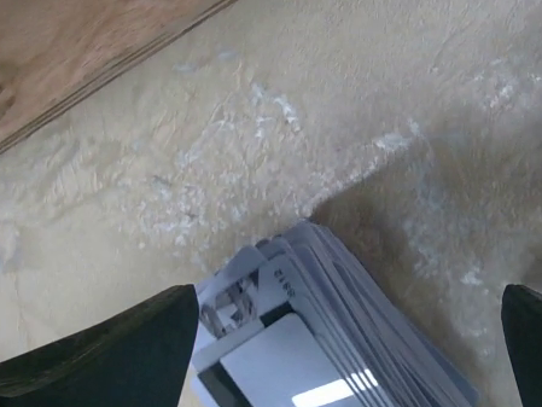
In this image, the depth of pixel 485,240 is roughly 150 mm.
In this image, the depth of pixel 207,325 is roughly 173 mm.
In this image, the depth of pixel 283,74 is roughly 172 mm.
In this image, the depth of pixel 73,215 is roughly 240 mm.
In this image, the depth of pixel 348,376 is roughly 148 mm.
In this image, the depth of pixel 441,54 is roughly 144 mm.
